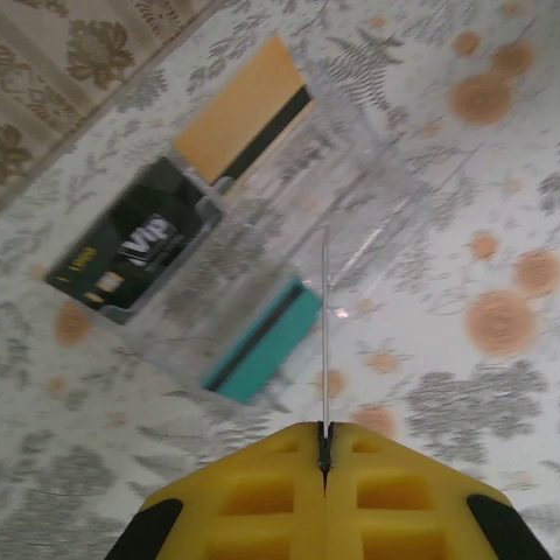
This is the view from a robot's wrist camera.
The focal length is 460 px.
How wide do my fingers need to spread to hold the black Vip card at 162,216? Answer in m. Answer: About 0.049 meters.
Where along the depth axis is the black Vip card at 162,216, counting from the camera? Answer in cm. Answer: About 26.2 centimeters.
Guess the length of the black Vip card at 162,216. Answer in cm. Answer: About 9.2 centimeters.
